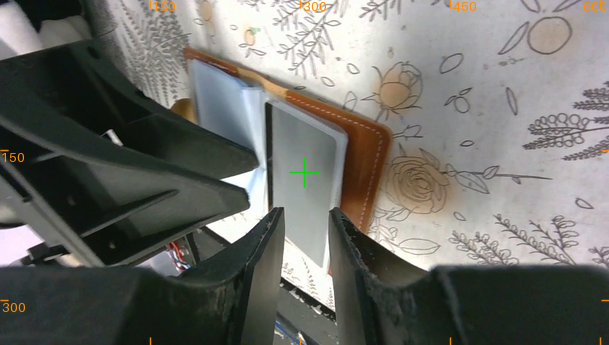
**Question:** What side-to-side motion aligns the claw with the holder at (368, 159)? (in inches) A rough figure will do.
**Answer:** Right: 1 inch.

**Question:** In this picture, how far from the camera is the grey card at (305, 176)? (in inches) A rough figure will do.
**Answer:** Roughly 6 inches.

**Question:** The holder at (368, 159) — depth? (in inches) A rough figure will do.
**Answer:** Roughly 5 inches.

